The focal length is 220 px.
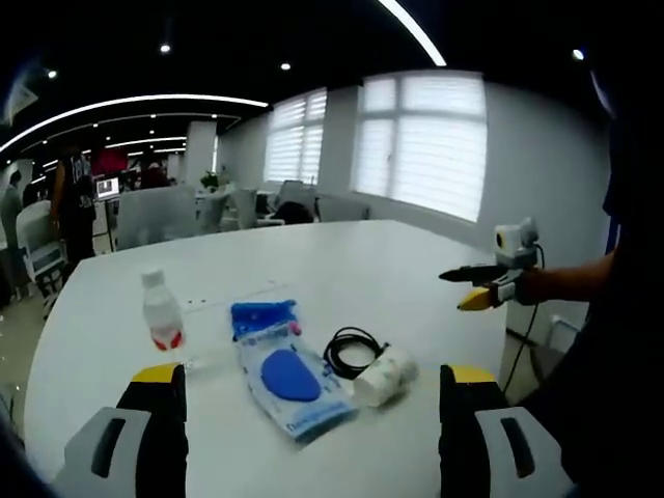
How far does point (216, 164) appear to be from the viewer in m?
5.767

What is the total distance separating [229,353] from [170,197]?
993 mm

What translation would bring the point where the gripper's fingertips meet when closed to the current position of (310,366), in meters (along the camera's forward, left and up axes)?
(0.217, 0.017, -0.124)

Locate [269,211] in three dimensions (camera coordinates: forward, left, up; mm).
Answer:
(3027, 760, 729)

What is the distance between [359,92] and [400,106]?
30.08 inches

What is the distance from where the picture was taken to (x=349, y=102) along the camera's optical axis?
2.678 metres

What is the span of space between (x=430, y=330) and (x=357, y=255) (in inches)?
19.57

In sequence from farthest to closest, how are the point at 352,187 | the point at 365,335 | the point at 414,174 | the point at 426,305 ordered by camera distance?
the point at 352,187 → the point at 414,174 → the point at 426,305 → the point at 365,335

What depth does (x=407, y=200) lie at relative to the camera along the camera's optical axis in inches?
95.37

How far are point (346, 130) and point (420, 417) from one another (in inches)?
134.22

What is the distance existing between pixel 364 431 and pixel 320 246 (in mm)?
794

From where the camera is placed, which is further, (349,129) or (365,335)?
(349,129)

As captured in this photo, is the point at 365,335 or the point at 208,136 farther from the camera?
the point at 208,136

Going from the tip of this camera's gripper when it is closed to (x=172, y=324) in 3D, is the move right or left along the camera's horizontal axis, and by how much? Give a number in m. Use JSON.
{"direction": "left", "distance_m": 0.202}

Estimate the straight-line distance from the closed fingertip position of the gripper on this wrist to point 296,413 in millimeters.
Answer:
197

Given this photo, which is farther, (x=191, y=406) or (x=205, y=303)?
(x=205, y=303)

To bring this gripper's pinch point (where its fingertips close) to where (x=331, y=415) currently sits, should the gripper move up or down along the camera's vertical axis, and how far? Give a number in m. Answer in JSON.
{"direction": "down", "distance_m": 0.151}

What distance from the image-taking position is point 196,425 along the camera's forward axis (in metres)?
0.203

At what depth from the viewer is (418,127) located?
6.804ft

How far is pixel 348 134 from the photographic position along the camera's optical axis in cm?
283.0

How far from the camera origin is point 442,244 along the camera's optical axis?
1.275m

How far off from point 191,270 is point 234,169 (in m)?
6.019

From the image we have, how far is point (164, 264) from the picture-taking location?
0.647m

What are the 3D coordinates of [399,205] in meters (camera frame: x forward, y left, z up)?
(2.486, -0.932, 0.680)

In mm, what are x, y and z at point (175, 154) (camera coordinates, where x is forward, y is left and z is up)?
(4709, 4187, 3090)

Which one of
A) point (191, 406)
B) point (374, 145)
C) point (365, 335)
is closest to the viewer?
point (191, 406)

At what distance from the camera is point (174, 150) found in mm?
4648
